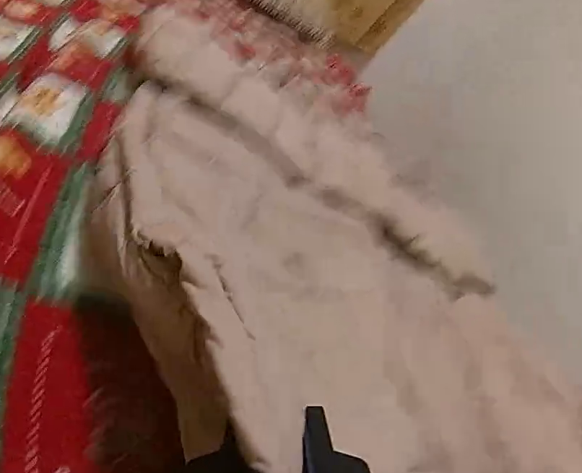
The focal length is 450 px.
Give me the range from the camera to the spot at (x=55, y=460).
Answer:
The spot at (x=55, y=460) sits about 11.2 centimeters away.
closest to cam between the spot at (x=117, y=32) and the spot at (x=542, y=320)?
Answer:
The spot at (x=117, y=32) is closer to the camera.
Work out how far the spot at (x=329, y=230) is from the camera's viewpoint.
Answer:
The depth is 31.7 centimeters.
